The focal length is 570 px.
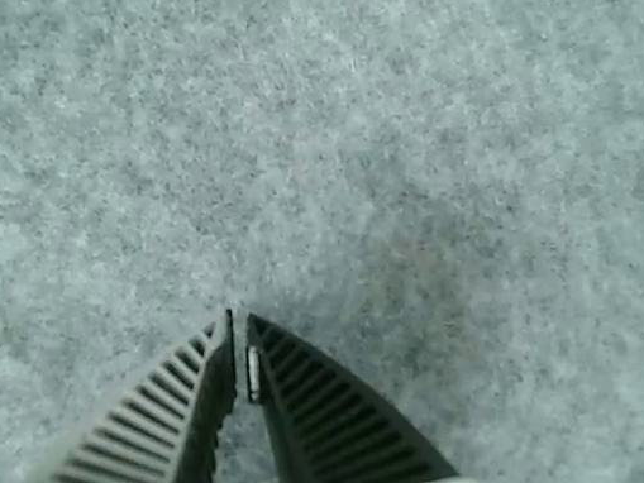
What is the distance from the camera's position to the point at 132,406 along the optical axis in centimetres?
9.7

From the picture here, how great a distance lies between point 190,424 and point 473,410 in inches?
3.55

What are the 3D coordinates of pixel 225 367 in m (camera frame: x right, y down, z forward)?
(-0.020, 0.026, 0.117)

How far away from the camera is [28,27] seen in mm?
136

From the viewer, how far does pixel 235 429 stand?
0.14 meters

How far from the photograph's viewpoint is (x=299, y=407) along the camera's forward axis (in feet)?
0.32

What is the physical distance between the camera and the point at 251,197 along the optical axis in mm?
145

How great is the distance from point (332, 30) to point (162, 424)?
0.11 m

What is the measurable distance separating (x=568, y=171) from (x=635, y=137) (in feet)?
0.08

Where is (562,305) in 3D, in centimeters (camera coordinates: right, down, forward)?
(6.7, 1.8, 16.4)

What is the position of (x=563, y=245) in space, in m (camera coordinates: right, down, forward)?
(0.068, 0.001, 0.165)

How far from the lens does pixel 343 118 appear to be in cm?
15.2

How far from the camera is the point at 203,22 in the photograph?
146mm

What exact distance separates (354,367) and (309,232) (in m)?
0.04

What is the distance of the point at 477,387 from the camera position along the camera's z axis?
156mm

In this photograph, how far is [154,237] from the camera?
0.14 m

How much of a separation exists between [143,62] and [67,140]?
27 mm

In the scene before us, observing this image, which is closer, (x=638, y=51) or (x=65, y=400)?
(x=65, y=400)

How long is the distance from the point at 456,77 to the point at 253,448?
0.11 metres
